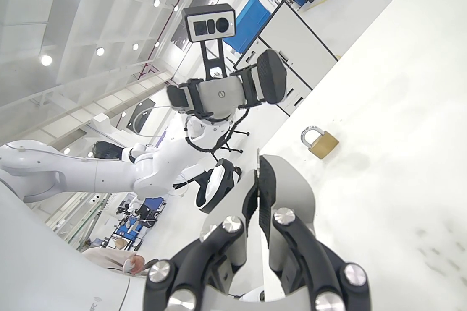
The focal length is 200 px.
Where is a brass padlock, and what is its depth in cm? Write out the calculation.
Pixel: (325, 141)
Endpoints: (308, 149), (326, 132)
Size in the image = √((326 − 308)² + (149 − 132)²) = 25 px
Actual size ≈ 4.1 cm
Depth = focal length × actual size ÷ size in the image = 200 × 4.1 ÷ 25 = 32.8 cm
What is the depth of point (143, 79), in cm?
547.7
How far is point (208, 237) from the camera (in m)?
0.082
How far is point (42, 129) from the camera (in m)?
3.541
